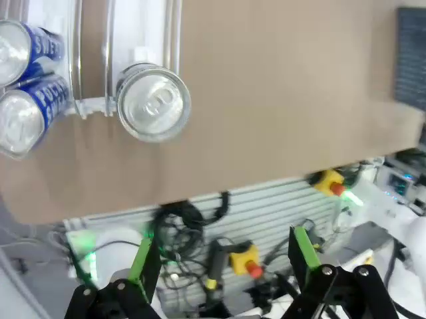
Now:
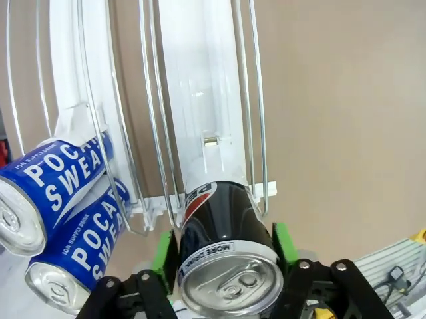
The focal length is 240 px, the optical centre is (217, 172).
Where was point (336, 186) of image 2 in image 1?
[237, 106]
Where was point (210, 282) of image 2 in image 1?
[138, 88]
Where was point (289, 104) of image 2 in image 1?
[201, 35]
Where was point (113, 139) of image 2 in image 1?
[66, 46]
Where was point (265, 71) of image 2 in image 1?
[186, 10]
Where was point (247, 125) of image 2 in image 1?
[169, 46]
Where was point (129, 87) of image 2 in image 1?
[87, 10]
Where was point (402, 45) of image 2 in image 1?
[301, 9]
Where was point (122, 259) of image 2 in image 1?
[52, 164]
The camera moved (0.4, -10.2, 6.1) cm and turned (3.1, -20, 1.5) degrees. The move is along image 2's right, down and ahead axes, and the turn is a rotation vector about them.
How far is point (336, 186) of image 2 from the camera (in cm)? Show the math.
In image 1: (237, 106)
Lens distortion: too large to triangulate
Estimated depth ≈ 27.0 cm
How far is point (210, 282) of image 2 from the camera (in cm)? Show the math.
In image 1: (138, 88)
Lens distortion: too large to triangulate
Estimated depth ≈ 10.6 cm
